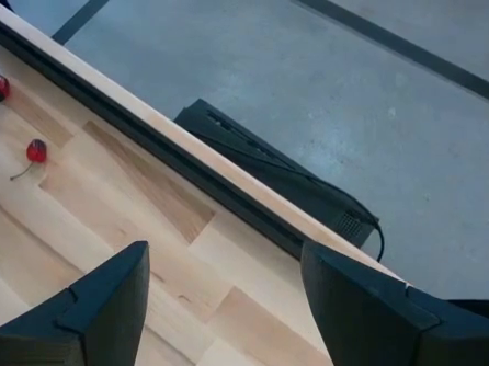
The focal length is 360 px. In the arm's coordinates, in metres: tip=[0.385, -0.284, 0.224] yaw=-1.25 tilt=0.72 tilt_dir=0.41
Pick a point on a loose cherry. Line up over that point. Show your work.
Loose cherry: pixel (36, 151)
Where the gripper would land: (232, 302)
Error right in the picture ≈ -0.194 m
Error up in the picture ≈ 0.146 m
Picture right, in the arm's axes = (cos(yaw), sin(yaw)) = (cos(-1.25), sin(-1.25)) = (0.315, -0.949)
Picture up, in the arm's axes = (-sin(yaw), cos(yaw)) = (0.949, 0.315)
Move = error right × picture right + error up × picture up = -0.194 × (0.315, -0.949) + 0.146 × (0.949, 0.315) = (0.077, 0.230) m
New position = tip + move = (0.385, -0.284) + (0.077, 0.230) = (0.462, -0.054) m
Length of the move = √(0.077² + 0.230²) = 0.243 m
Lined up already (within 0.02 m)? 0.243 ≥ 0.02, so no
